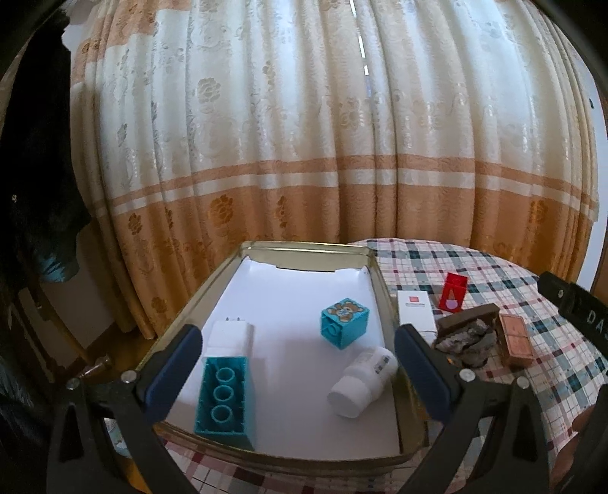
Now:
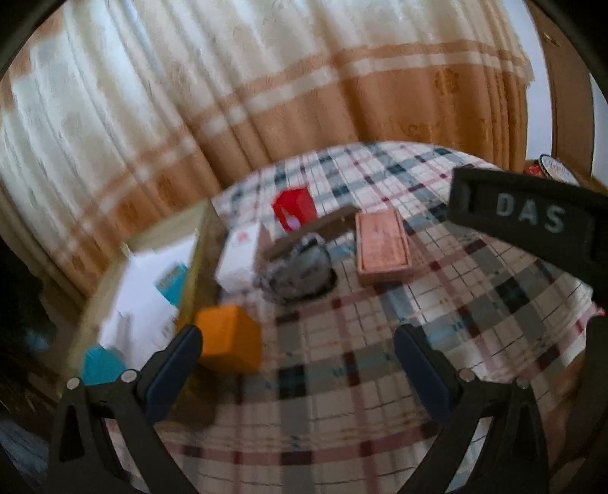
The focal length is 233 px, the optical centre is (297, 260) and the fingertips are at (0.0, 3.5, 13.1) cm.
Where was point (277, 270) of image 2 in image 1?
[467, 340]
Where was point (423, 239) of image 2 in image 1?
[532, 342]
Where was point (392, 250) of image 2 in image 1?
[524, 344]
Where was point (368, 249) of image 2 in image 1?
[511, 340]
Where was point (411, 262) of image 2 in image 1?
[533, 355]
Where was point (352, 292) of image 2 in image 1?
[497, 368]
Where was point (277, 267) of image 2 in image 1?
[465, 337]
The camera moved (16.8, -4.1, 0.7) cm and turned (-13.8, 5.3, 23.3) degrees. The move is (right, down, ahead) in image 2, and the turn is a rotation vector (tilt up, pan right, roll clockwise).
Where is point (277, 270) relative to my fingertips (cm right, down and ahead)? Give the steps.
In image 1: (467, 340)
Lens distortion: too large to triangulate
Depth by eye ≈ 18.0 cm
Right of the camera = (x - centre x) × depth / focal length = (277 - 297) × 18.0 / 233 = -1.5 cm
Down from the camera = (y - centre y) × depth / focal length = (270 - 260) × 18.0 / 233 = 0.8 cm
Offset = (right, down, depth) - fingertips = (-1.5, 0.8, 18.0) - (0.0, 3.5, 13.1) = (-1.5, -2.7, 4.9) cm
Would the fingertips close on that exact spot? no
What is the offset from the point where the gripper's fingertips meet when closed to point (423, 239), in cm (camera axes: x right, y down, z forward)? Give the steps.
In image 1: (532, 342)
Lens distortion: too large to triangulate
Depth by eye ≈ 18.1 cm
Right of the camera ≈ 11.0 cm
Down from the camera ≈ -1.8 cm
Offset = (right, down, depth) - fingertips = (11.0, -1.8, 18.1) - (0.0, 3.5, 13.1) = (11.0, -5.3, 5.0) cm
Would the fingertips close on that exact spot? no
